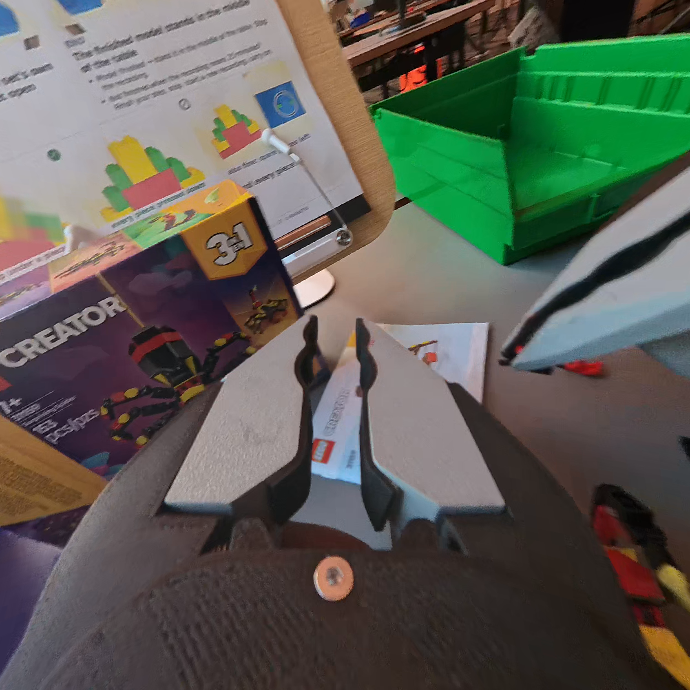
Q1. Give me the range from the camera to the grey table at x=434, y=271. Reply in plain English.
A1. About 31.4 centimeters from the camera.

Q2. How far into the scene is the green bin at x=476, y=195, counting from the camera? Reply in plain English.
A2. I'd estimate 27.7 centimeters.

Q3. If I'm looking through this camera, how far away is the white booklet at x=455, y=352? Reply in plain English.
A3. Roughly 23.4 centimeters from the viewpoint.

